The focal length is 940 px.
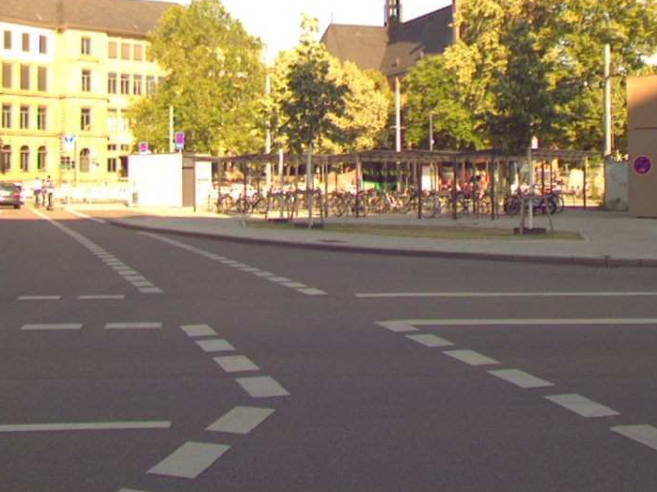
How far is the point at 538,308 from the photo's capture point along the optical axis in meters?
9.97

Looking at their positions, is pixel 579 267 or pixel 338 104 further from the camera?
pixel 338 104

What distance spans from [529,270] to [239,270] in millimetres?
4614

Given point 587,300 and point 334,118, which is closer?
point 587,300

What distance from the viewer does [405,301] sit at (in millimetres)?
10336

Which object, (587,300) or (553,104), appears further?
(553,104)

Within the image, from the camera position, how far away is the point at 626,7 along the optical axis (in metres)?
71.7

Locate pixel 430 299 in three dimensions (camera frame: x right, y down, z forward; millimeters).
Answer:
(1107, 561, 10460)

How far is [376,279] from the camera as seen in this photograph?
13.1 meters

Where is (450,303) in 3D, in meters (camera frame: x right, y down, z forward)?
(1.31, 0.58, 10.23)

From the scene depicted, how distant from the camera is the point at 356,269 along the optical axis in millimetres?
14562

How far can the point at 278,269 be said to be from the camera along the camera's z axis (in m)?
14.5

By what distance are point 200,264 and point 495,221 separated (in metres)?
23.3

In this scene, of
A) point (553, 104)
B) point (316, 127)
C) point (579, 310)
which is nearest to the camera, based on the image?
point (579, 310)

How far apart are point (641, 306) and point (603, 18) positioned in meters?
71.5

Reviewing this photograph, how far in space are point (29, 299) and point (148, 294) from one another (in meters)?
1.35

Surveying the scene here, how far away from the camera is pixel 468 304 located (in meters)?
10.2

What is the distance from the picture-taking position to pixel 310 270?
14.1 meters

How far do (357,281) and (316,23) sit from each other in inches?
620

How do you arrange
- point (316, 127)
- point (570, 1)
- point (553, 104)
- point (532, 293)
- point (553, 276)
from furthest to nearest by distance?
1. point (570, 1)
2. point (316, 127)
3. point (553, 104)
4. point (553, 276)
5. point (532, 293)

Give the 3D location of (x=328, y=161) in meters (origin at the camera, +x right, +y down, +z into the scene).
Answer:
(-0.02, -3.32, 37.79)

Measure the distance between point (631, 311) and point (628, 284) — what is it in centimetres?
296

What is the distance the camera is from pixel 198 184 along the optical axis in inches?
1981
